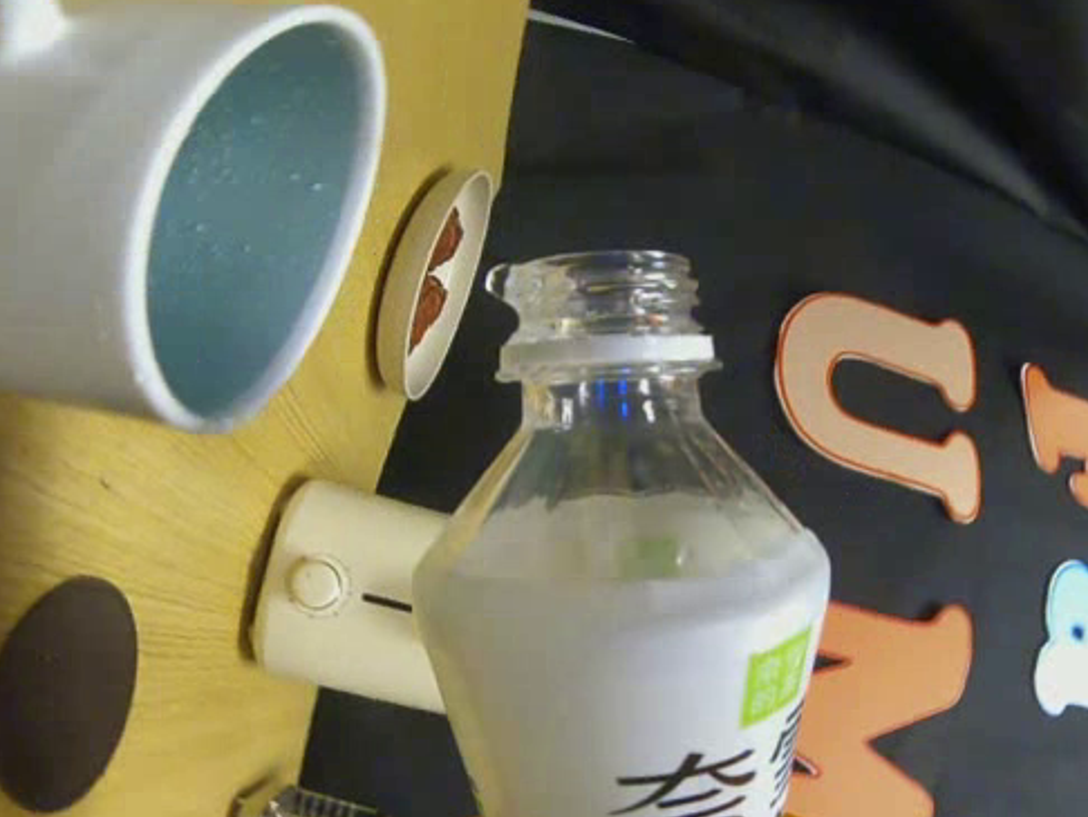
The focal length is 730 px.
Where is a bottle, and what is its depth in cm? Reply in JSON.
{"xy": [621, 569], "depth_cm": 8.4}
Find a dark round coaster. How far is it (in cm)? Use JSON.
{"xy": [63, 674], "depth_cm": 19.9}
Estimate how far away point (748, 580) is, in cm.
8.5
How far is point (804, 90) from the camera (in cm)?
87.4
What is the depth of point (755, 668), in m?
0.087
